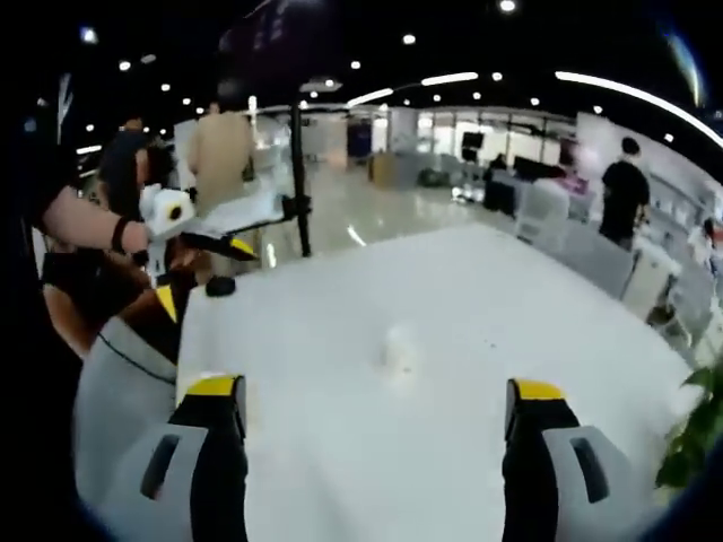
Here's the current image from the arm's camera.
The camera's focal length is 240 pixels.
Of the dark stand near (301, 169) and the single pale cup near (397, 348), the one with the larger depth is the dark stand.
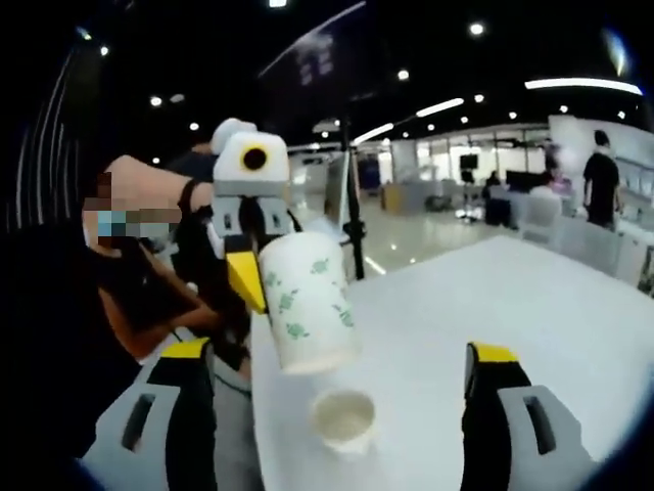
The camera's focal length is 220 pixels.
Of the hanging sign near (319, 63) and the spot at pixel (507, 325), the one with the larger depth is the hanging sign near (319, 63).
